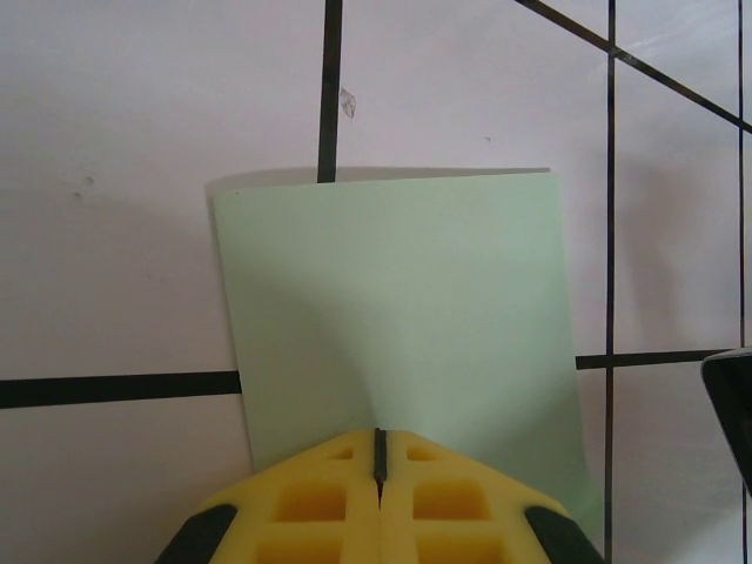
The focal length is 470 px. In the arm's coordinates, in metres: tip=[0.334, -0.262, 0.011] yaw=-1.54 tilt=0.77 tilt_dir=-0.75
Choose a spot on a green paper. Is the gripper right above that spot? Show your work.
Green paper: pixel (403, 304)
Spot straight below the gripper: (371, 449)
Gap right in the image ≈ 0.008 m
Gap up in the image ≈ 0.031 m
Image right, in the arm's axes = (cos(yaw), sin(yaw)) = (cos(-1.54), sin(-1.54)) = (0.031, -1.000)
Image up, in the arm's axes = (-sin(yaw), cos(yaw)) = (1.000, 0.031)
Move = gap right × image right + gap up × image up = 0.008 × (0.031, -1.000) + 0.031 × (1.000, 0.031) = (0.031, -0.007) m
New position = tip + move = (0.334, -0.262) + (0.031, -0.007) = (0.365, -0.269) m
Length of the move = √(0.031² + (-0.007)²) = 0.032 m
Lined up (within 0.02 m)? 0.032 ≥ 0.02, so no
